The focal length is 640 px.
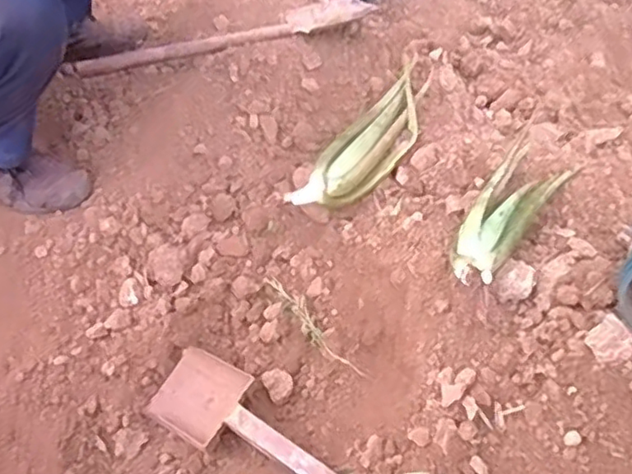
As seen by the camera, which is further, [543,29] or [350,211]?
[543,29]

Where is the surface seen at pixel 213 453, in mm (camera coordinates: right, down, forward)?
(-111, 235, 688)

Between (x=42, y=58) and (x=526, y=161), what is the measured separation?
1.879 feet

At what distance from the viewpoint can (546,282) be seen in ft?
2.253

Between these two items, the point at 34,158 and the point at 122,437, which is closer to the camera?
the point at 122,437

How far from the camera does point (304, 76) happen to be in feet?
3.132

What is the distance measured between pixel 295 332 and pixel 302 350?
2.3cm

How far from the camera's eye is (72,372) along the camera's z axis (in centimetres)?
74.5

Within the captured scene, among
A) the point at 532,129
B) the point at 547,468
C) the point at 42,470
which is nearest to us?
the point at 547,468

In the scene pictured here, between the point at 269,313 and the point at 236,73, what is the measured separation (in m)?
0.375

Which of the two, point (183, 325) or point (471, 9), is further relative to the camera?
point (471, 9)

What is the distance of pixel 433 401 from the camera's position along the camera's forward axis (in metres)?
0.636

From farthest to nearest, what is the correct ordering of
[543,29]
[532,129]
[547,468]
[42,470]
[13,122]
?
1. [543,29]
2. [532,129]
3. [13,122]
4. [42,470]
5. [547,468]

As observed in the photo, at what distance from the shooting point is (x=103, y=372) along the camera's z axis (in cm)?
73.3

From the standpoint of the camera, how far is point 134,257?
827mm

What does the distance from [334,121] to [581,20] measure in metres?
0.521

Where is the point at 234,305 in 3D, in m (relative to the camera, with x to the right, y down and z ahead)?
(-0.101, 0.085, 0.789)

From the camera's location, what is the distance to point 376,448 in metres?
0.641

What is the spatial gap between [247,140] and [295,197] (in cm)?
17.2

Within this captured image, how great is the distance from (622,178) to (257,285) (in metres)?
0.470

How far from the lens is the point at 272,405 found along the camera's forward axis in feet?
2.391

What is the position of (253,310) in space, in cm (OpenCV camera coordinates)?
(-7.7, 9.1, 78.8)
